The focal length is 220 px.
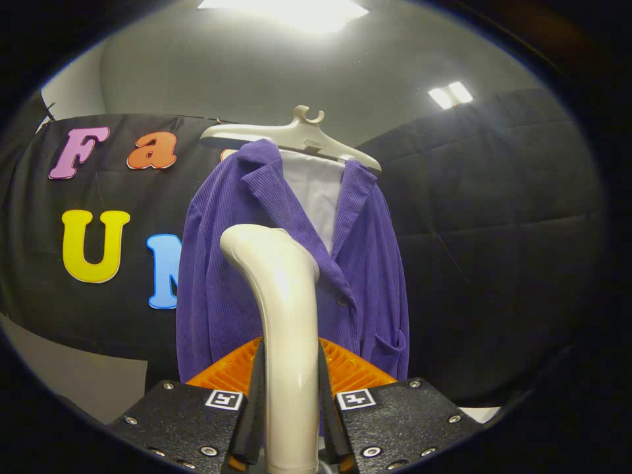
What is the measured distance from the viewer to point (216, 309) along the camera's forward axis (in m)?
0.210

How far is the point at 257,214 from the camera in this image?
0.257 metres

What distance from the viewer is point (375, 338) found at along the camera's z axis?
292mm

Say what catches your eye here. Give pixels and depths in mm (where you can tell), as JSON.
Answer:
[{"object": "pale hanger", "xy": [291, 137]}, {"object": "black cloth wall", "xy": [495, 250]}, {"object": "patch pocket", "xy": [388, 349], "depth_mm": 294}, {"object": "cream steamer", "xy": [288, 329], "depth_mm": 106}, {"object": "button", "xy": [342, 301], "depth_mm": 280}]

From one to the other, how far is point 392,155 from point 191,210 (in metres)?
0.923

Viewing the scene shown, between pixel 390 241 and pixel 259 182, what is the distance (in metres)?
0.252

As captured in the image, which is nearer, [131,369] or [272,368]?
[272,368]

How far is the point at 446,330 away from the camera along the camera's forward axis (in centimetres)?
58.9

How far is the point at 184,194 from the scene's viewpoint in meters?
0.691

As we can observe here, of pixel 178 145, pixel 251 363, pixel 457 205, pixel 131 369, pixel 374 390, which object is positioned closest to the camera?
pixel 374 390

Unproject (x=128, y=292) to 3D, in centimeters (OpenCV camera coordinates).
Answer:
(-60.9, 20.6, 48.7)

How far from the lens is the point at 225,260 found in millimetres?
229

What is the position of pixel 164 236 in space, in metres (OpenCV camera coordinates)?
(-0.518, -0.009, 0.615)

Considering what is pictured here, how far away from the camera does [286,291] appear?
11.5cm

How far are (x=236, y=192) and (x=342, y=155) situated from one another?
0.799 ft

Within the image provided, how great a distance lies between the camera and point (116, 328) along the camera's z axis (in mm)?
416

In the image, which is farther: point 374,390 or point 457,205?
point 457,205

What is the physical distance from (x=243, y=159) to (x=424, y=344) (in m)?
0.856
